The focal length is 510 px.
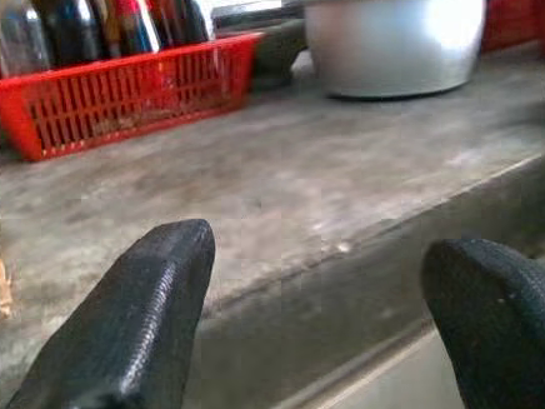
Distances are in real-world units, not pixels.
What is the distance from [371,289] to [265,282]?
0.074 m

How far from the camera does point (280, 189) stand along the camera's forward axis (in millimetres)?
358

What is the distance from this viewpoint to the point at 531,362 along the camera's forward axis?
65 mm

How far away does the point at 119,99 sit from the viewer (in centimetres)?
53.2

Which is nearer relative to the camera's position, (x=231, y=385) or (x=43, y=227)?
(x=231, y=385)

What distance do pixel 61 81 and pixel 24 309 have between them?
0.975 ft

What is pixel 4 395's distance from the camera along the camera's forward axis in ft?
0.654

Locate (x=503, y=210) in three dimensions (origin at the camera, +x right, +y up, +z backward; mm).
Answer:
(162, -4, -354)

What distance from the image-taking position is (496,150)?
0.383m

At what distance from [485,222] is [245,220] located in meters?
0.164

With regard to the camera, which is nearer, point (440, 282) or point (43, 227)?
point (440, 282)

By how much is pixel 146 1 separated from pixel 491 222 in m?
0.424

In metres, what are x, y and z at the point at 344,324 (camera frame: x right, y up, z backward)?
(0.041, -0.068, -0.290)

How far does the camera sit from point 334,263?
27.2 centimetres

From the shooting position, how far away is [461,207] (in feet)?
1.068

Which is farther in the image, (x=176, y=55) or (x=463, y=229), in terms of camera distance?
(x=176, y=55)

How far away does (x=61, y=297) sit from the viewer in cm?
25.8

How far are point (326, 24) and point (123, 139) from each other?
25.5cm

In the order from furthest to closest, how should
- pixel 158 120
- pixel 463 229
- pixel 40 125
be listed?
pixel 158 120 > pixel 40 125 > pixel 463 229

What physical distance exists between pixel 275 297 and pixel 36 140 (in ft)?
1.153

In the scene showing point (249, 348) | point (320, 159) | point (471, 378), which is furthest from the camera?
point (320, 159)

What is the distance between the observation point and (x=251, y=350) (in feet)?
0.838

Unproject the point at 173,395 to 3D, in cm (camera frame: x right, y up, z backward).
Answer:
(-1.4, -2.7, -7.2)
